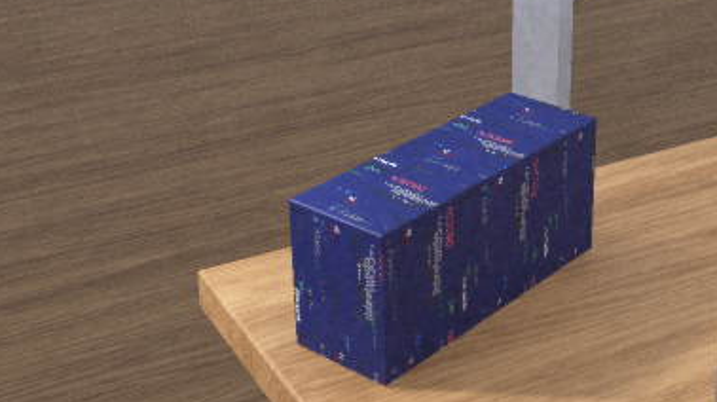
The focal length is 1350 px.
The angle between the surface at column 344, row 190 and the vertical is 90 deg.
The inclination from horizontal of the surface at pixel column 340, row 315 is 90 deg.
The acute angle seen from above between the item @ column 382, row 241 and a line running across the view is 47 deg.
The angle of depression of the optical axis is 27 deg.
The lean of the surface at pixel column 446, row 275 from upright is 0 deg.
